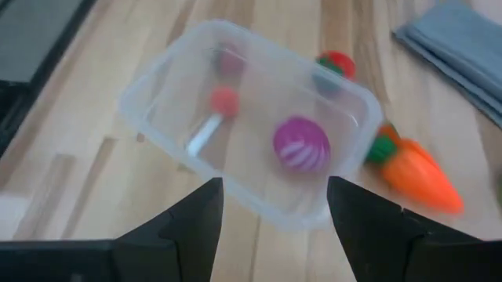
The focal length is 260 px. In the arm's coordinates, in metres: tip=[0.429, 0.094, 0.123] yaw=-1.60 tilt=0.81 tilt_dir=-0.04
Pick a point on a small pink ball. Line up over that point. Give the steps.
Small pink ball: at (302, 148)
Where the gripper would land: (268, 209)
Gap right in the image: about 0.032 m
Gap up in the image: about 0.058 m
Image right, in the arm's axes = (cos(yaw), sin(yaw)) = (cos(-1.60), sin(-1.60)) = (-0.029, -1.000)
Image up, in the arm's axes = (-sin(yaw), cos(yaw)) = (1.000, -0.029)
Move = gap right * image right + gap up * image up = 0.032 * (-0.029, -1.000) + 0.058 * (1.000, -0.029) = (0.057, -0.034) m
Goal = tip + move = (0.429, 0.094) + (0.057, -0.034) = (0.486, 0.060) m
Distance to move = sqrt(0.057^2 + (-0.034)^2) = 0.066 m
Lined up to begin with (within 0.02 m)? 0.066 >= 0.02, so no
